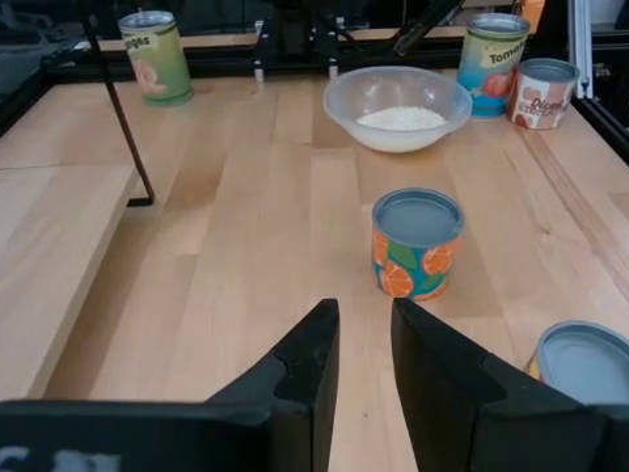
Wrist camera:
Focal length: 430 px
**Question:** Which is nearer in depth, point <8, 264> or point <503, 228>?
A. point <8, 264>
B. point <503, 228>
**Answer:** A.

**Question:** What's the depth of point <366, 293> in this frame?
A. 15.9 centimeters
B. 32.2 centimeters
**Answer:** B.

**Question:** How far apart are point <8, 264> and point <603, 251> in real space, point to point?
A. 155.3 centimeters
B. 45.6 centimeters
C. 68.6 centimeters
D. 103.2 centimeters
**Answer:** B.

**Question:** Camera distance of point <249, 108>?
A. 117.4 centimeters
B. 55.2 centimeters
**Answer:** B.

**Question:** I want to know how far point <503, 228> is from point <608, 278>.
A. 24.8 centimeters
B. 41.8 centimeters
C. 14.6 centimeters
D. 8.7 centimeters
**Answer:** D.

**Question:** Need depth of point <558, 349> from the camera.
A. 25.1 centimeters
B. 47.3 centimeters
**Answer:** A.

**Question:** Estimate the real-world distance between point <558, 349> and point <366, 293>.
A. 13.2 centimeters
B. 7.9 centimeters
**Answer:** A.

